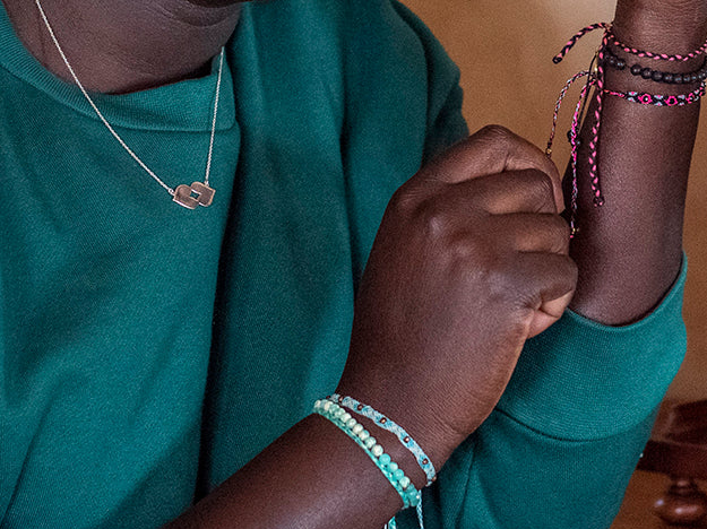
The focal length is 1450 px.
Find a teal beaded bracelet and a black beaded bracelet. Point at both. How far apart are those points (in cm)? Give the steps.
Teal beaded bracelet: at (370, 450), depth ≈ 76.8 cm
Black beaded bracelet: at (658, 74), depth ≈ 79.8 cm
Difference in the image plane ≈ 26.0 cm
Depth difference = 79.8 − 76.8 = 3.0 cm
Distance = √(difference in the image plane² + depth difference²) = √(26.0² + 3.0²) = 26.2 cm
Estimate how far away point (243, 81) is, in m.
0.963
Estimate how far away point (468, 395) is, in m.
0.778
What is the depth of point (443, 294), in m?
0.770
